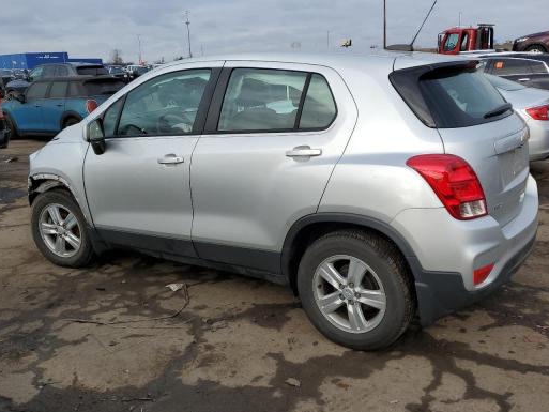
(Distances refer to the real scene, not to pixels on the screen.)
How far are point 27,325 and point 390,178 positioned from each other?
8.79ft

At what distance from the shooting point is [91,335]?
368cm

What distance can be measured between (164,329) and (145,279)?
3.09 feet

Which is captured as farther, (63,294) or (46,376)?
(63,294)

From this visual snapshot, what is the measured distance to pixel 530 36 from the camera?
60.3ft

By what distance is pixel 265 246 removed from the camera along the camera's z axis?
3523 mm

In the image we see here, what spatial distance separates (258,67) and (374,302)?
65.0 inches

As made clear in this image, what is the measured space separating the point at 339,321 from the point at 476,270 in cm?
89

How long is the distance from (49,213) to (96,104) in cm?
729

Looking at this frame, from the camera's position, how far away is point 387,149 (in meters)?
3.00

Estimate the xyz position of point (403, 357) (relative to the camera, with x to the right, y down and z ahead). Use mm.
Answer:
(768, 901, 3252)

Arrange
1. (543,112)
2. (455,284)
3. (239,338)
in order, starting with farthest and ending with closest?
(543,112) > (239,338) > (455,284)

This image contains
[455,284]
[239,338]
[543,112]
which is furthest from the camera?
[543,112]

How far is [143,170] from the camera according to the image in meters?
4.03

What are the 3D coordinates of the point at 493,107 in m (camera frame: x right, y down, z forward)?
(1.38, -0.62, 3.48)

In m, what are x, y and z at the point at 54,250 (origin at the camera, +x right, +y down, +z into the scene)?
(-1.94, 0.40, 4.92)

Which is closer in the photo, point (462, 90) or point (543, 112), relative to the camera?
point (462, 90)

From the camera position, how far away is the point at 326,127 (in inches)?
127

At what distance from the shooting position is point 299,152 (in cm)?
326

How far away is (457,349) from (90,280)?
295cm

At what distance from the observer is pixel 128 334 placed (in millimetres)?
3678

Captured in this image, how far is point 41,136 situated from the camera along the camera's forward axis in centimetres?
1364

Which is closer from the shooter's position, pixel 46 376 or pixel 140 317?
pixel 46 376
